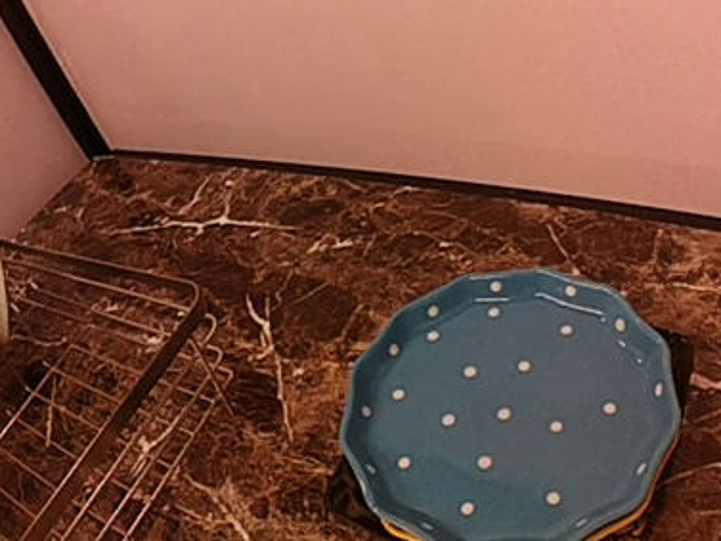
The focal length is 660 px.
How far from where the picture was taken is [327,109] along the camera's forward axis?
657mm

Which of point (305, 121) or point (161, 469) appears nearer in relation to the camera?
point (161, 469)

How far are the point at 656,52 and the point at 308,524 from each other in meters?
0.412

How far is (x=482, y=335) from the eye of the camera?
0.414m

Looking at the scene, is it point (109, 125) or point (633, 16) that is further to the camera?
point (109, 125)

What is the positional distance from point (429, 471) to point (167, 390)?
26.0 cm

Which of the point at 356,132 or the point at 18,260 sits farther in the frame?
the point at 18,260

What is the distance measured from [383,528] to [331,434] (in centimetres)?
10.8

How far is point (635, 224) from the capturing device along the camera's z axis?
505mm

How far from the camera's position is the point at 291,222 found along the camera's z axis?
0.643m

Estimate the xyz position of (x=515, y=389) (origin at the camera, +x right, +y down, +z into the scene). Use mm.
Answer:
(93, 71, 381)

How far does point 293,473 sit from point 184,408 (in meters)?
0.124

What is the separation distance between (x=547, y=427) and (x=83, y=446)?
1.257ft

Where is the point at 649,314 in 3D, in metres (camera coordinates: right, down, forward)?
(0.208, 0.032, 0.441)

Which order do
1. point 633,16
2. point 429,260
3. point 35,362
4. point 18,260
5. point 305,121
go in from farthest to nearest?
point 18,260 > point 305,121 > point 35,362 > point 429,260 > point 633,16

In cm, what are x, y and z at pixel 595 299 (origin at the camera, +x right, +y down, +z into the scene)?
(14.9, 1.8, 39.6)

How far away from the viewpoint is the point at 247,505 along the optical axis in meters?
0.430

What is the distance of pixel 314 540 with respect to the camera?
0.397 metres

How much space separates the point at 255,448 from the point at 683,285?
0.338 meters

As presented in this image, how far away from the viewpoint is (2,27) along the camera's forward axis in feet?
2.625

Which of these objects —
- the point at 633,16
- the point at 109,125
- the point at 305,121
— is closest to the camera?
the point at 633,16

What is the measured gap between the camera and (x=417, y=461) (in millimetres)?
365

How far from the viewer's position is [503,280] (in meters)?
0.425
